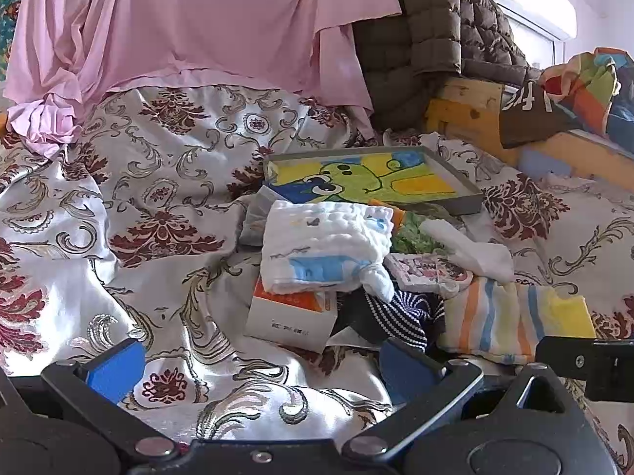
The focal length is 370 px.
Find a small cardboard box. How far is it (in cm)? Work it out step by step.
Position in the image: (290, 320)
Endpoints: (250, 306), (334, 324)
Size in the image = sqrt((334 - 250)^2 + (324 - 306)^2) = 86 px
Physical size ≈ 7.5 cm
Depth = focal length * physical size / size in the image = 370 * 7.5 / 86 = 32.3 cm
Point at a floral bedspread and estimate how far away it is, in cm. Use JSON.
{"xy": [73, 230], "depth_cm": 40.9}
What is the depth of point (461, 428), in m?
0.059
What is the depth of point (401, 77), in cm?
84.0
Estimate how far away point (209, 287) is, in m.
0.386
